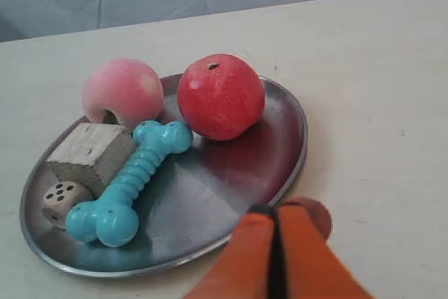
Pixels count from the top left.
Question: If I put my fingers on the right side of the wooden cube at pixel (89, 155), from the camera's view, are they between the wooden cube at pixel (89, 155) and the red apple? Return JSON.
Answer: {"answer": "yes"}

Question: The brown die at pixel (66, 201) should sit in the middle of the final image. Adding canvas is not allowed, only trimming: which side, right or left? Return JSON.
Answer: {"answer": "right"}

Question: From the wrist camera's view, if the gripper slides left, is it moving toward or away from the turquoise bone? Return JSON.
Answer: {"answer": "toward"}

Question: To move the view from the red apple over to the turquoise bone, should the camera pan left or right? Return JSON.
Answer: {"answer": "left"}

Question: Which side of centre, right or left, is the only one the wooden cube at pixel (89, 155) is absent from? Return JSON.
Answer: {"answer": "right"}

